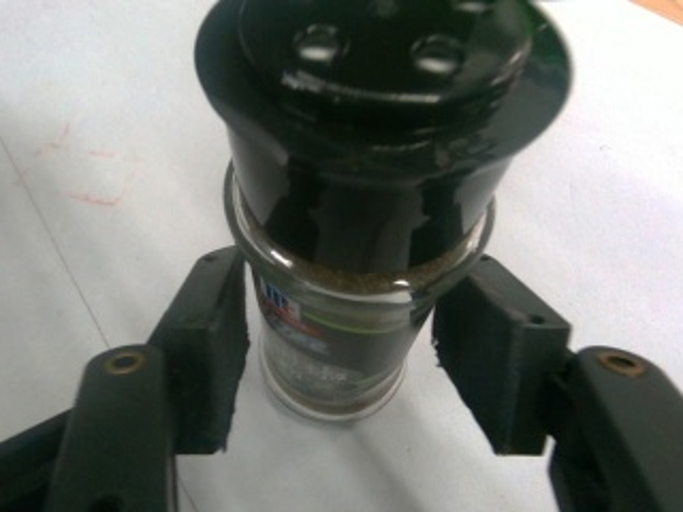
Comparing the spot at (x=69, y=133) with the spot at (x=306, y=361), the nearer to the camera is the spot at (x=306, y=361).
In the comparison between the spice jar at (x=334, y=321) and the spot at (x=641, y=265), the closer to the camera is the spice jar at (x=334, y=321).
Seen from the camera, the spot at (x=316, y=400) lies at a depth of 3.9 inches.
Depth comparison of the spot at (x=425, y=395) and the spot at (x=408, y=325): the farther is the spot at (x=425, y=395).
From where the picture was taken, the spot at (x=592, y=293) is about 6.2 inches away.
